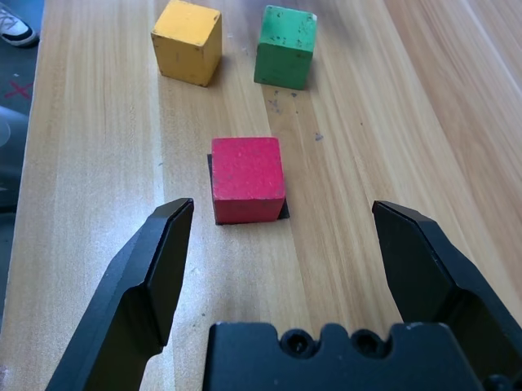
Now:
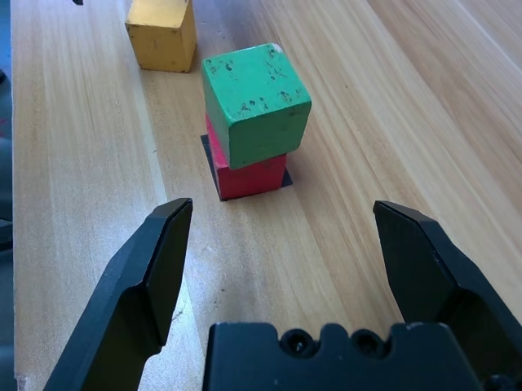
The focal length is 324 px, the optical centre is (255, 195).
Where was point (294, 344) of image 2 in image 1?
on the gripper
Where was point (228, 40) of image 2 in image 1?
[251, 57]
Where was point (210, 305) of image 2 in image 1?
[188, 327]
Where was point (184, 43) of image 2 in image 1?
[205, 60]
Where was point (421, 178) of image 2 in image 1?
hidden
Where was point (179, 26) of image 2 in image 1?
[202, 44]
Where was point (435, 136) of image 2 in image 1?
[442, 188]
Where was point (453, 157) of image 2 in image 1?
[455, 213]
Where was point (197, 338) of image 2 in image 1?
[172, 358]
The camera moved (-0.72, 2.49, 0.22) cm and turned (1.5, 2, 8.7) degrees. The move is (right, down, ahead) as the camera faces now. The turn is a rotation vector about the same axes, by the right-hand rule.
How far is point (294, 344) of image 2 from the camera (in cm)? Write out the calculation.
In image 1: it moves with the camera, so can't triangulate
Estimated depth ≈ 6.1 cm
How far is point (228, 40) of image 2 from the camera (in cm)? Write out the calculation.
In image 1: (251, 57)
Lens distortion: small
With the camera's turn undone = (251, 57) rotated by (-1.5, -2, -8.7) degrees = (220, 70)
Parallax in y = 70 - 40 = 30 px
Pixels from centre = 70 - 195 = -125 px
Depth = (focal length · move down - pixels from centre · move ahead) / parallax = (324 · 2.49 - (-125) · 0.22) / 30 = (806.76 - (-27.5)) / 30 = 834.26 / 30 = 27.8 cm
